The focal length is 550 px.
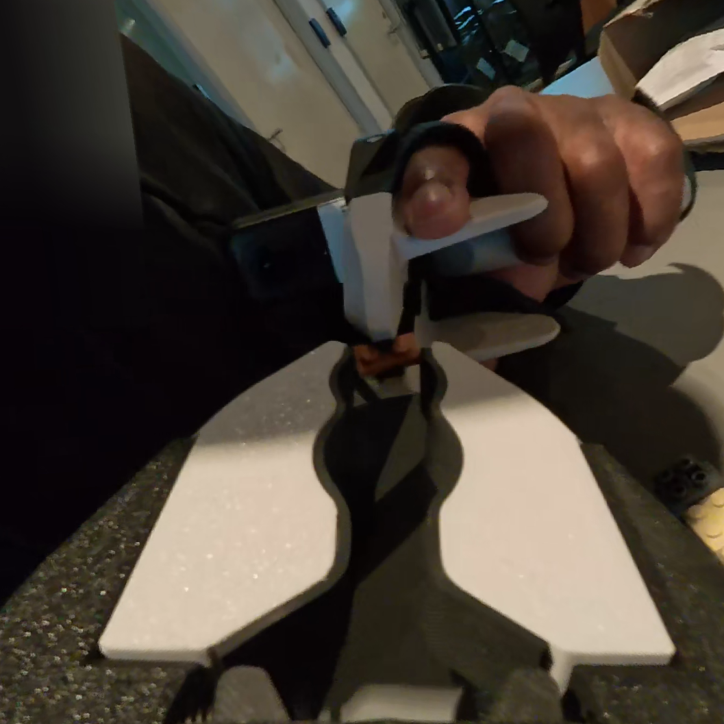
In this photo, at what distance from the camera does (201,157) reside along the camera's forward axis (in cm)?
34.9

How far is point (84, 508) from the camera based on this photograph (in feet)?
0.81

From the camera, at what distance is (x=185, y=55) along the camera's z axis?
245.4 centimetres

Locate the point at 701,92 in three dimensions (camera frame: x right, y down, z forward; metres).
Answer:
(0.263, -0.206, 0.422)

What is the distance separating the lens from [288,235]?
0.871 ft

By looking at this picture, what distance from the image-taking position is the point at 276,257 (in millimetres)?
268

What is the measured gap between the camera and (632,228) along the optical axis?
192mm

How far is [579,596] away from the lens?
0.219ft

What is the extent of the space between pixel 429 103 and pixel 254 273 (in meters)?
0.17

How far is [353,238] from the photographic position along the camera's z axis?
0.16 meters

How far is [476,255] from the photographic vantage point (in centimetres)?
20.9

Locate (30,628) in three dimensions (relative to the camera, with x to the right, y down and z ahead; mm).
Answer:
(-39, 31, 65)

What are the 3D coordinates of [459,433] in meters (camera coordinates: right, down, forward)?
(0.018, 0.013, 0.095)
